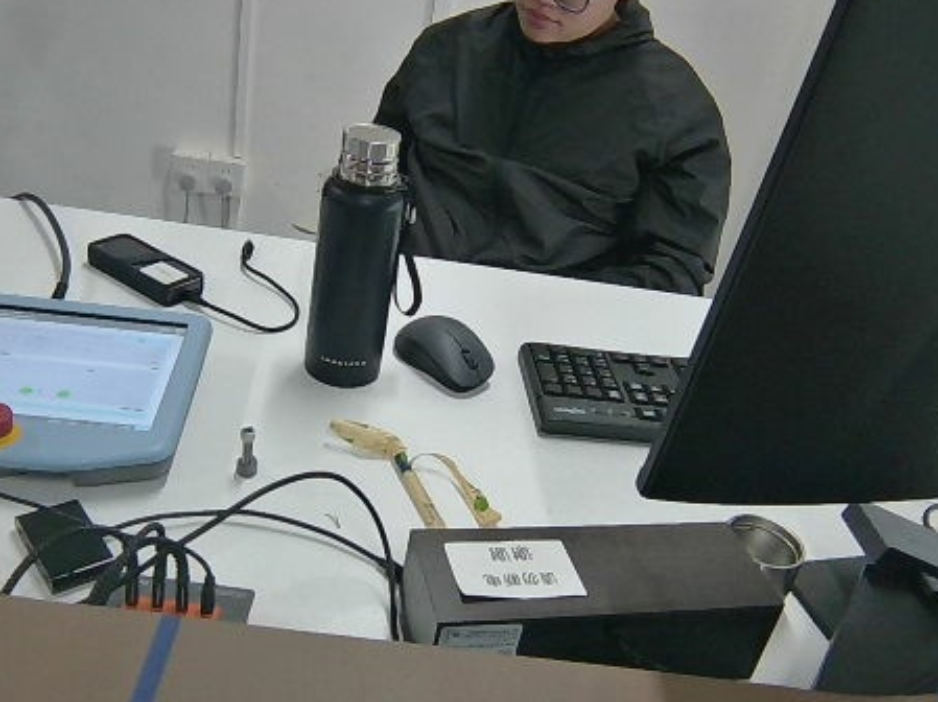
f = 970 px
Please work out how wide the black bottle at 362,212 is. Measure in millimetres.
The width of the black bottle at 362,212 is 69mm.
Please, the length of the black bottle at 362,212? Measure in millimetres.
The true length of the black bottle at 362,212, not its pixel size, is 227mm.
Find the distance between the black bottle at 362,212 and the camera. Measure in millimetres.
The black bottle at 362,212 sits 780mm from the camera.
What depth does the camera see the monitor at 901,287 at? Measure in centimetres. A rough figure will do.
The monitor at 901,287 has a depth from the camera of 50cm.
